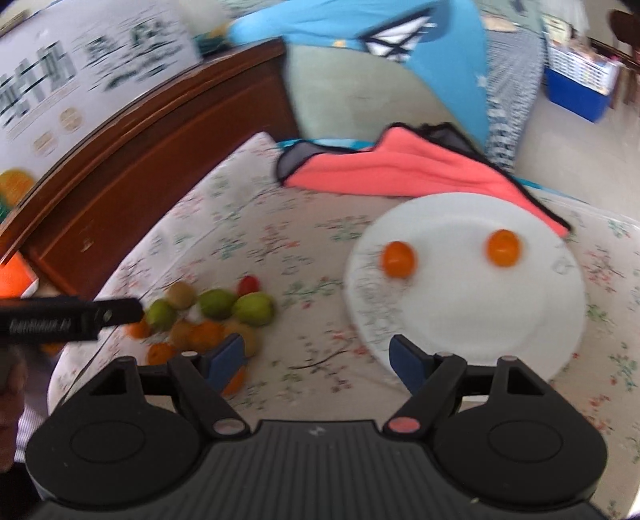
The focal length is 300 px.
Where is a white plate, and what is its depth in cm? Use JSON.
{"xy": [474, 309], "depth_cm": 20.6}
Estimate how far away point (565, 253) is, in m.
0.196
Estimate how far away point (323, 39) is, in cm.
32.8
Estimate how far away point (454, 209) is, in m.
0.270
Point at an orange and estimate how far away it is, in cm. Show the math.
Position in the image: (399, 262)
Opposite edges: (380, 259), (416, 259)
Size in the image = 416 - 380 = 36 px
True size ≈ 2.9 cm
Depth = focal length × true size / size in the image = 300 × 2.9 / 36 = 24.2 cm
